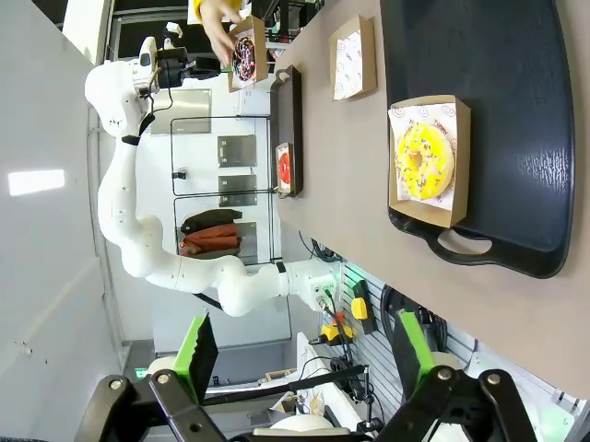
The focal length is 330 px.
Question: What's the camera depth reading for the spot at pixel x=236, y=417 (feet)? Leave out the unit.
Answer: 11.8

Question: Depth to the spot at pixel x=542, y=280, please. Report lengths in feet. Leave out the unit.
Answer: 0.9

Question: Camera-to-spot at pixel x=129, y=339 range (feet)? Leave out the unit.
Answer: 14.3

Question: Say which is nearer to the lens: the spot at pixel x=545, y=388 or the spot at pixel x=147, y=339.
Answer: spot at pixel x=545, y=388

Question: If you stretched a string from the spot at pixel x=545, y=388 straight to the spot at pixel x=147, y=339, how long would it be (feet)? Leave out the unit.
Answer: 16.4

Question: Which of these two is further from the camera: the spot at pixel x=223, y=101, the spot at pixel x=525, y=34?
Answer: spot at pixel x=223, y=101

